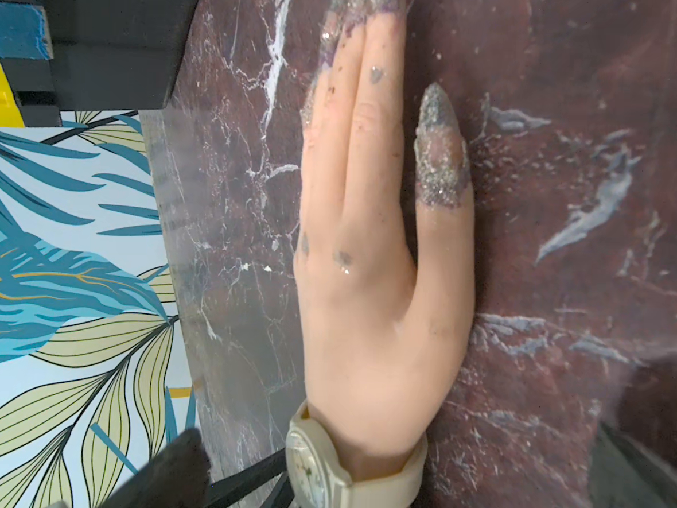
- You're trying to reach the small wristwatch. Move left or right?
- Left
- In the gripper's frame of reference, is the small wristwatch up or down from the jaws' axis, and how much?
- Down: 51 mm
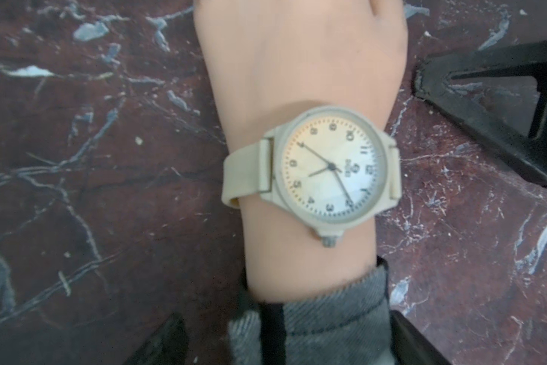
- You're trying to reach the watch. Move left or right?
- Right
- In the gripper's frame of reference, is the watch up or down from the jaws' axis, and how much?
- Up: 58 mm
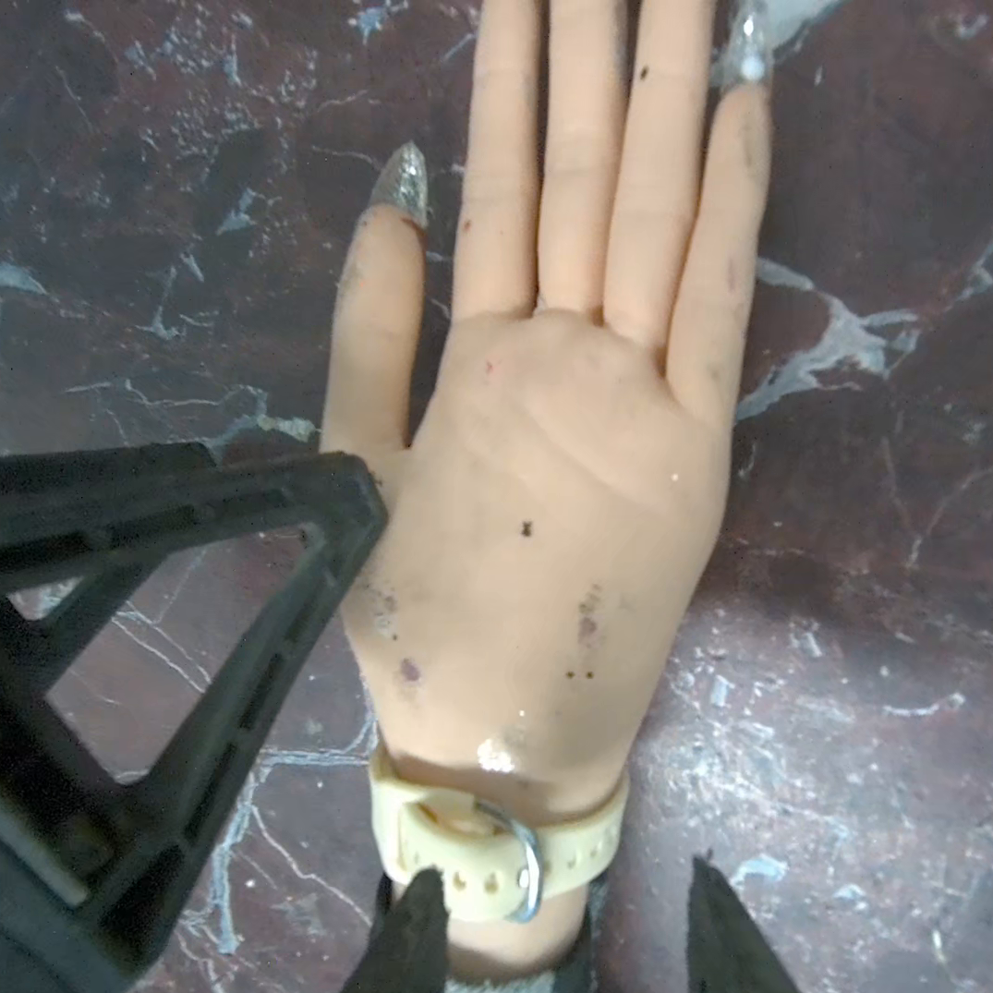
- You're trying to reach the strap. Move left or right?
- Left
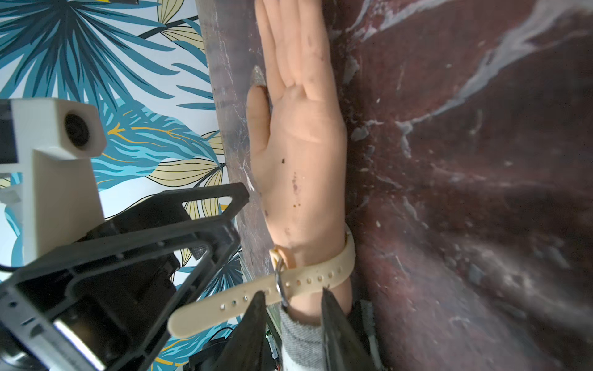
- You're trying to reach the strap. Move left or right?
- Left
